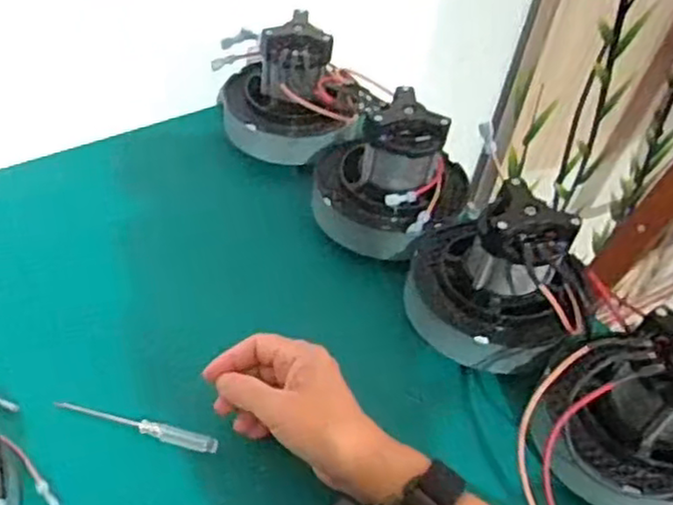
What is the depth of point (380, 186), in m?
0.520
